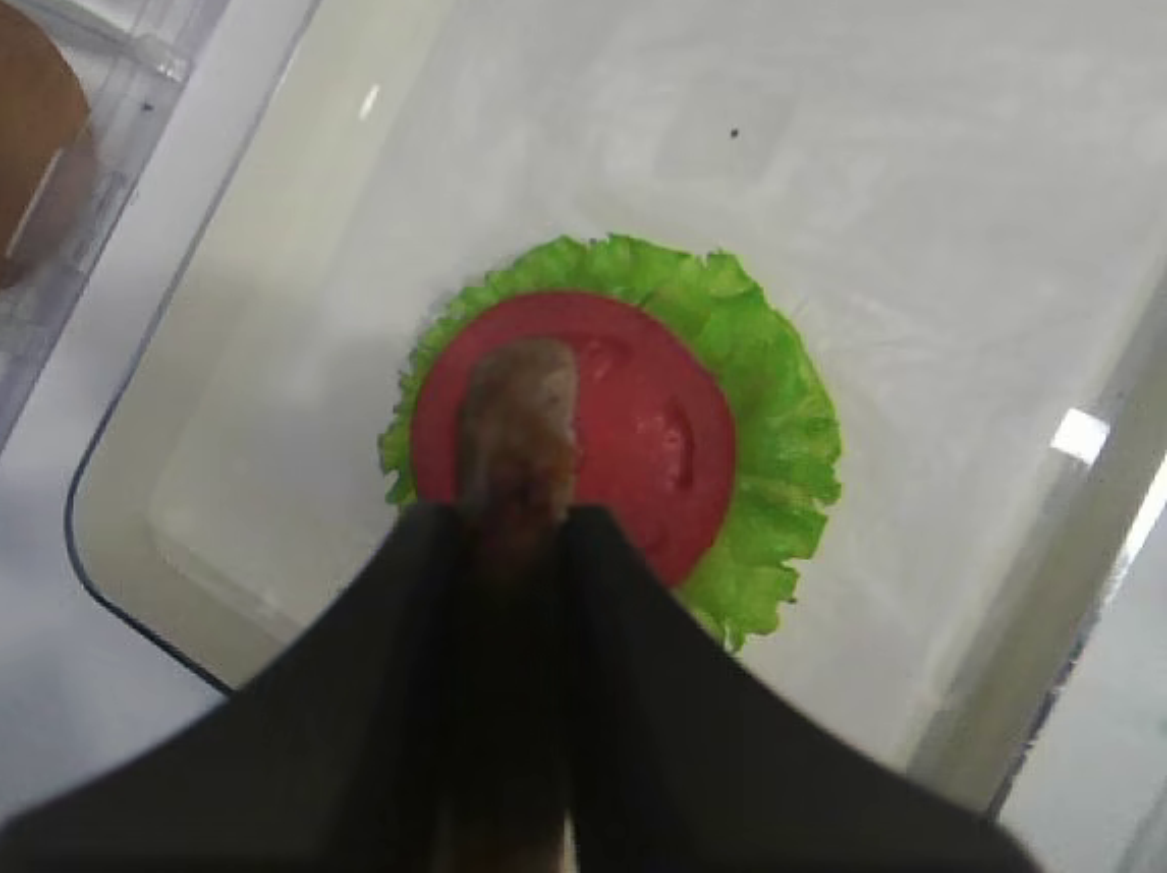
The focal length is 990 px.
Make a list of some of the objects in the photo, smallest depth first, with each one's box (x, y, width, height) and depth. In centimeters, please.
- green lettuce leaf: [379, 236, 462, 413]; 24.4 cm
- red tomato slice: [411, 291, 324, 295]; 24.6 cm

